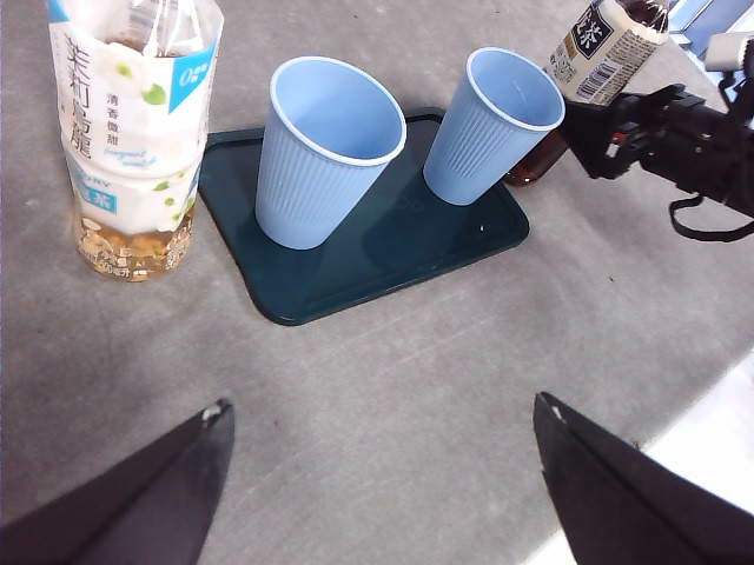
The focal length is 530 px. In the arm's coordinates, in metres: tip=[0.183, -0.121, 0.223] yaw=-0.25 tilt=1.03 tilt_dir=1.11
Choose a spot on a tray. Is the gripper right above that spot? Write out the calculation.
Tray: at (402, 238)
Going straight down, the gripper lands at: (257, 562)
Error right in the image ≈ 0.081 m
Error up in the image ≈ 0.234 m
Image right, in the arm's axes = (cos(yaw), sin(yaw)) = (cos(-0.25), sin(-0.25)) = (0.969, -0.247)
Image up, in the arm's axes = (-sin(yaw), cos(yaw)) = (0.247, 0.969)
Move = error right × image right + error up × image up = 0.081 × (0.969, -0.247) + 0.234 × (0.247, 0.969) = (0.136, 0.207) m
Target = tip + move = (0.183, -0.121) + (0.136, 0.207) = (0.319, 0.086) m
Distance to move = √(0.136² + 0.207²) = 0.248 m
Lined up (within 0.02 m)? 0.248 ≥ 0.02, so no
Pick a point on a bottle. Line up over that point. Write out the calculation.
Bottle: at (616, 34)
Going straight down, the gripper lands at: (257, 562)
Error right in the image ≈ 0.192 m
Error up in the image ≈ 0.334 m
Image right, in the arm's axes = (cos(yaw), sin(yaw)) = (cos(-0.25), sin(-0.25)) = (0.969, -0.247)
Image up, in the arm's axes = (-sin(yaw), cos(yaw)) = (0.247, 0.969)
Move = error right × image right + error up × image up = 0.192 × (0.969, -0.247) + 0.334 × (0.247, 0.969) = (0.269, 0.276) m
Target = tip + move = (0.183, -0.121) + (0.269, 0.276) = (0.452, 0.155) m
Distance to move = √(0.269² + 0.276²) = 0.385 m
Already lined up (within 0.02 m)? 0.385 ≥ 0.02, so no
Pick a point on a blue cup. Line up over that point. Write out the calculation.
Blue cup: at (496, 141)
Going straight down, the gripper lands at: (257, 562)
Error right in the image ≈ 0.125 m
Error up in the image ≈ 0.272 m
Image right, in the arm's axes = (cos(yaw), sin(yaw)) = (cos(-0.25), sin(-0.25)) = (0.969, -0.247)
Image up, in the arm's axes = (-sin(yaw), cos(yaw)) = (0.247, 0.969)
Move = error right × image right + error up × image up = 0.125 × (0.969, -0.247) + 0.272 × (0.247, 0.969) = (0.188, 0.233) m
Target = tip + move = (0.183, -0.121) + (0.188, 0.233) = (0.371, 0.112) m
Distance to move = √(0.188² + 0.233²) = 0.299 m
Already lined up (within 0.02 m)? 0.299 ≥ 0.02, so no
